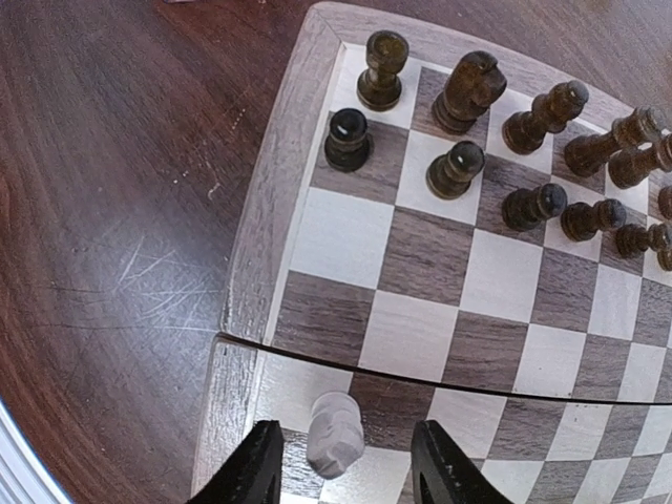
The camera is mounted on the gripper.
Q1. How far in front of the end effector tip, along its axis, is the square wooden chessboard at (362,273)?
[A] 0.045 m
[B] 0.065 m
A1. [A] 0.045 m

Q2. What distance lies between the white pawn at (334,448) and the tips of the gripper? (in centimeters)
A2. 1.0 cm

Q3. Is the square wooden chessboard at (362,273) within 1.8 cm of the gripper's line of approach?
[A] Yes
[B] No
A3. [B] No

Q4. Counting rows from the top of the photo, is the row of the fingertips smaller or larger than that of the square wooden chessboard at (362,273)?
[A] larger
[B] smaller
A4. [A] larger

